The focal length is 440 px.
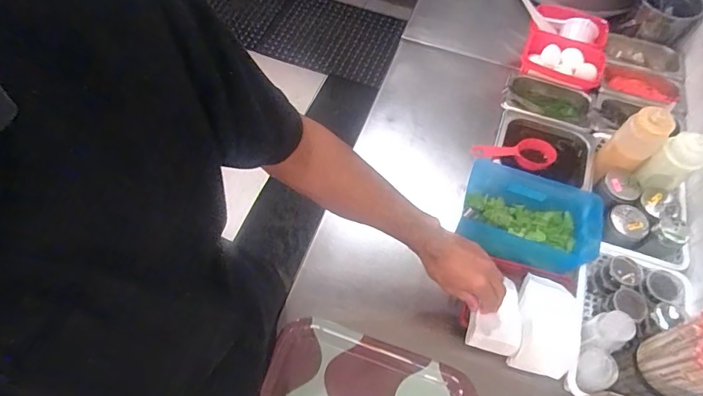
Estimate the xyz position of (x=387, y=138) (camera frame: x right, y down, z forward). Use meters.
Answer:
(0.075, -0.123, 0.912)

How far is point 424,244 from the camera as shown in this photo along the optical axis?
589 mm

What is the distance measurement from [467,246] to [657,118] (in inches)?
15.74

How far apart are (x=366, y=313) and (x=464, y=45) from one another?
0.675 meters

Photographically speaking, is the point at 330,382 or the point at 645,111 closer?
the point at 330,382

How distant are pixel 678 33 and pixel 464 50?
453 millimetres

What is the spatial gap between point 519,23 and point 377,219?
71.4 centimetres

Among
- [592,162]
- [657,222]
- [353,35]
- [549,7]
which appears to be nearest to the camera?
[657,222]

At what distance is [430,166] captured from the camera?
2.872 ft

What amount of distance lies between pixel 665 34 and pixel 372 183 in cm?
87.0

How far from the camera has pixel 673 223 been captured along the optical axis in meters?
0.719

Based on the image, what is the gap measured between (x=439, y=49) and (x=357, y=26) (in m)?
1.466

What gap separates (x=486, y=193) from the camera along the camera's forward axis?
2.652 ft

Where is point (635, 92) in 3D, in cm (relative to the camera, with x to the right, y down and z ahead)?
(60.6, -22.5, 93.9)

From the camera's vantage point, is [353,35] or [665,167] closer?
[665,167]

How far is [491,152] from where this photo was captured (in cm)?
80.2

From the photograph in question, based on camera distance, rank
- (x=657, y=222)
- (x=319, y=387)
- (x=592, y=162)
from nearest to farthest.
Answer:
(x=319, y=387) < (x=657, y=222) < (x=592, y=162)

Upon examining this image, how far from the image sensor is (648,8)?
936 mm

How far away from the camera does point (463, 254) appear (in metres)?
0.592

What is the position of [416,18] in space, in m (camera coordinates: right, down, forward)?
(0.159, -0.434, 1.066)

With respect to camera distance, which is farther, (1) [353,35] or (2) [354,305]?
(1) [353,35]

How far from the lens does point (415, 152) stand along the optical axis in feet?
2.922

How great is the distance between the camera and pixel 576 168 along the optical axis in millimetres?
860
